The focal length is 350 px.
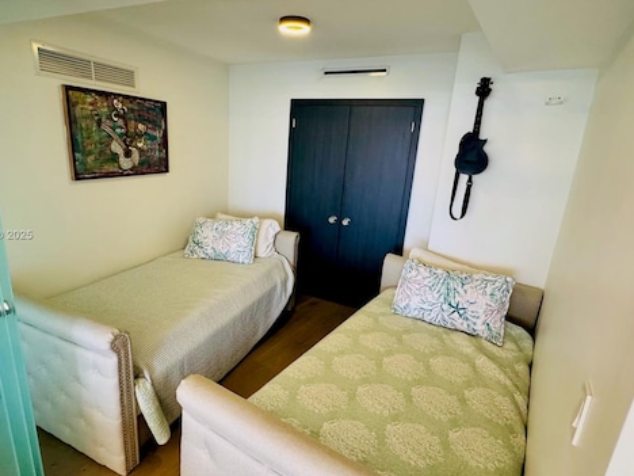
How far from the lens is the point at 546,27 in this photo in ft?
4.34

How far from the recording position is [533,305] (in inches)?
83.8

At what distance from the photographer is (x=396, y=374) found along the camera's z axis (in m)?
1.60

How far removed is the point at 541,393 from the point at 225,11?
228 centimetres

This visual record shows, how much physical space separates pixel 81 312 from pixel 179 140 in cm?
155

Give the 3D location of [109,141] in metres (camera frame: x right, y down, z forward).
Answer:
(-1.38, -0.64, 2.23)

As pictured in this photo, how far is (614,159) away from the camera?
3.72ft

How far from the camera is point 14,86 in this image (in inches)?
68.0

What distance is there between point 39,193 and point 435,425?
7.66 ft

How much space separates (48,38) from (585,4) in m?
2.44

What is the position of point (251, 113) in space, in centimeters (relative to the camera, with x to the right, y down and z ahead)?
(-63, -117, 326)

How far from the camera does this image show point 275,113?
317 centimetres

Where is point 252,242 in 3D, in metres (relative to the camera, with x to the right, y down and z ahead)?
(-0.53, 0.03, 2.80)

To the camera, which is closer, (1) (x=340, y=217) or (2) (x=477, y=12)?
(2) (x=477, y=12)

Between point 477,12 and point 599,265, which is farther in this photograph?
point 477,12

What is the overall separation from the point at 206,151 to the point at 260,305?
5.03 ft

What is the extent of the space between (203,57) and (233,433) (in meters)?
2.90

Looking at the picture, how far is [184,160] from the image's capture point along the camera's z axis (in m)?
2.90

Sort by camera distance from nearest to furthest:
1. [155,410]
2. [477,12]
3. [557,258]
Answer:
1. [477,12]
2. [155,410]
3. [557,258]

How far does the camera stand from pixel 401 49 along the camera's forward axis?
252 centimetres

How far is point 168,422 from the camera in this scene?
1718 millimetres

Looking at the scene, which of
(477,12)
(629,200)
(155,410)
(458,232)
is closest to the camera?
(629,200)

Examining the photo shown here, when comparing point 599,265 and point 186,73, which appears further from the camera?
point 186,73
